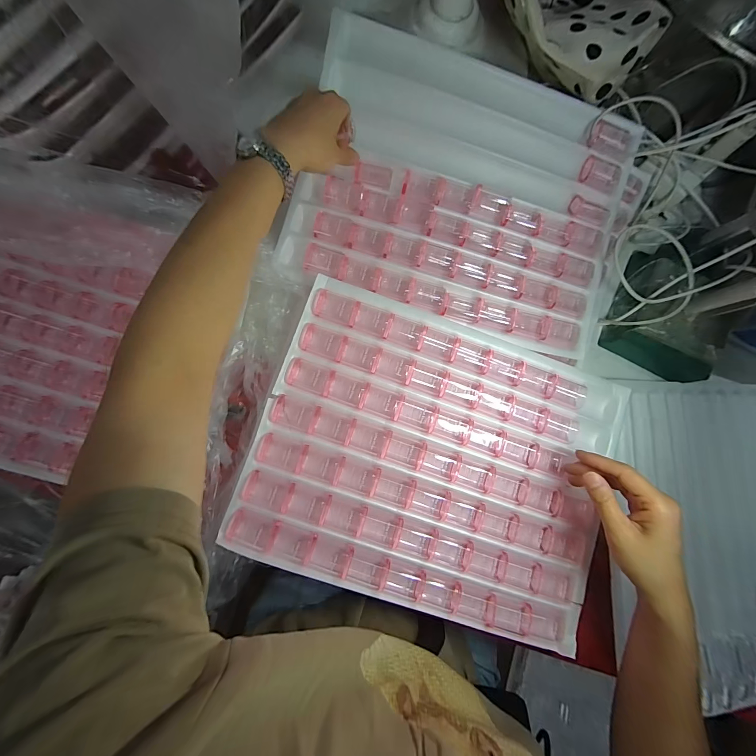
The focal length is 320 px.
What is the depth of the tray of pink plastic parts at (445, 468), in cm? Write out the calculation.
Opposite edges: (263, 410), (596, 526)
Actual size ≈ 39.1 cm
Size in pixels = √((596 − 263)² + (526 − 410)²) = 353 px
Depth = focal length × actual size / size in pixels = 320 × 39.1 / 353 = 35.4 cm
